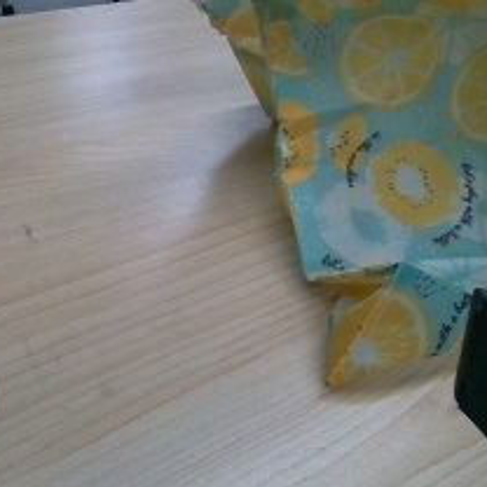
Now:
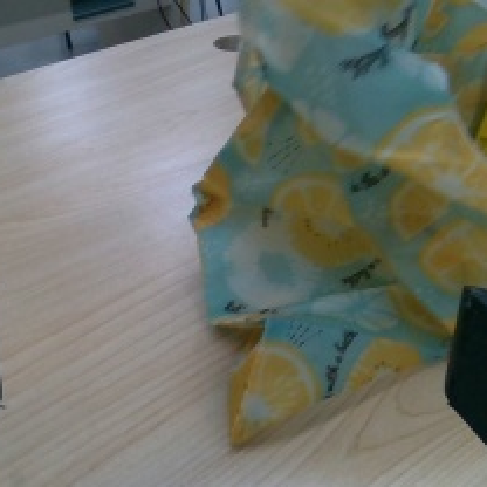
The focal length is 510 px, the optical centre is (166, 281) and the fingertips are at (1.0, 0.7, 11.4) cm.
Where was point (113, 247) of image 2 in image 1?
[200, 183]
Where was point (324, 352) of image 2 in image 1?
[442, 309]
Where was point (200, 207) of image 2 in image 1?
[286, 161]
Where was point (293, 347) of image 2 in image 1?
[416, 298]
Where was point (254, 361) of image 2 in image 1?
[374, 304]
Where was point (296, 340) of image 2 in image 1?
[420, 292]
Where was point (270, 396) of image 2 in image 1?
[381, 343]
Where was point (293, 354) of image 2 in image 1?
[415, 305]
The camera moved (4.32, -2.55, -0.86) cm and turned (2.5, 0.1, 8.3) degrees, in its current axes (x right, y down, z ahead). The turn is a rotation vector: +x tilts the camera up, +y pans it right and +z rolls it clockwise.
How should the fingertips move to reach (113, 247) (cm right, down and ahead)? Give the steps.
Same point in image 1: (200, 183)
Lens distortion: small
With the camera's turn undone = (200, 183) rotated by (-2.5, -0.1, -8.3) degrees = (186, 202)
Disparity in x = 186 − 113 = 73 px
Pixels from centre = 186 − 166 = 20 px
Depth = (focal length × move right − pixels from centre × move ahead) ÷ disparity = (510 × 4.32 − 20 × (-0.86)) ÷ 73 = (2203.2 − (-17.2)) ÷ 73 = 2220.4 ÷ 73 = 30.4 cm
Right of the camera = (x − centre x) × depth ÷ focal length = (113 − 166) × 30.4 ÷ 510 = -3.2 cm
Down from the camera = (y − centre y) × depth ÷ focal length = (247 − 281) × 30.4 ÷ 510 = -2.0 cm
From the fingertips = (right, down, depth) − fingertips = (-3.2, -2.0, 30.4) − (1.0, 0.7, 11.4) = (-4.2, -2.7, 19.0) cm
If I closed now, would that point be between the fingertips? no
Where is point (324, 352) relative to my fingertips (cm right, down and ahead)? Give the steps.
Same point in image 1: (442, 309)
Lens distortion: small
With the camera's turn undone = (442, 309) rotated by (-2.5, -0.1, -8.3) degrees = (444, 291)
Disparity in x = 444 − 324 = 120 px
Pixels from centre = 444 − 166 = 278 px
Depth = (focal length × move right − pixels from centre × move ahead) ÷ disparity = (510 × 4.32 − 278 × (-0.86)) ÷ 120 = (2203.2 − (-239.08)) ÷ 120 = 2442.28 ÷ 120 = 20.4 cm
Right of the camera = (x − centre x) × depth ÷ focal length = (324 − 166) × 20.4 ÷ 510 = 6.3 cm
Down from the camera = (y − centre y) × depth ÷ focal length = (352 − 281) × 20.4 ÷ 510 = 2.8 cm
From the fingertips = (right, down, depth) − fingertips = (6.3, 2.8, 20.4) − (1.0, 0.7, 11.4) = (5.3, 2.1, 9.0) cm
If I closed now, would that point be between the fingertips? no
